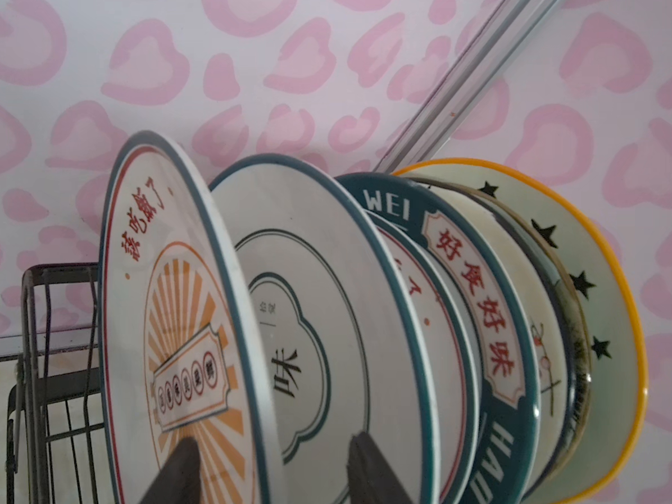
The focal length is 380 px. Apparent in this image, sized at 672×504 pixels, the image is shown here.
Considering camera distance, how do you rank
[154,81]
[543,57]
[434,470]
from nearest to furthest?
[434,470], [154,81], [543,57]

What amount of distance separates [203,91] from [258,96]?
0.049 metres

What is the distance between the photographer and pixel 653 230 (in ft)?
1.125

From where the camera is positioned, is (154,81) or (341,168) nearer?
(154,81)

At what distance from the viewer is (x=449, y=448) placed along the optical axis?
0.588ft

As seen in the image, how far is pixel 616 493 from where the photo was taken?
366mm

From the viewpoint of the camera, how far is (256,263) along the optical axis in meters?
0.201

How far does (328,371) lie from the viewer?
0.539 feet

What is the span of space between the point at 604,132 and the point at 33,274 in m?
0.441

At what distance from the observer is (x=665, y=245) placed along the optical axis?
338mm

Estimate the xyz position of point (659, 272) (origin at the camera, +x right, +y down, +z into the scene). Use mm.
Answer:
(244, 14, 342)

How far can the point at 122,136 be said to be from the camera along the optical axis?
28.1 cm

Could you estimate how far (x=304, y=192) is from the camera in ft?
0.516

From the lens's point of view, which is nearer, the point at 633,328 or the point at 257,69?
the point at 633,328

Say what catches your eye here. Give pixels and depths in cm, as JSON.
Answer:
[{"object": "white plate", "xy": [324, 310], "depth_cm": 16.6}, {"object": "dark-rimmed plate", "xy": [488, 456], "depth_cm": 18.2}]

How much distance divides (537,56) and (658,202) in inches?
6.13

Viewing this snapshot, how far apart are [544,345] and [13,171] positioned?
36.8cm

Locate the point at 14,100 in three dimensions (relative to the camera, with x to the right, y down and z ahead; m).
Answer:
(-0.220, -0.097, 0.221)
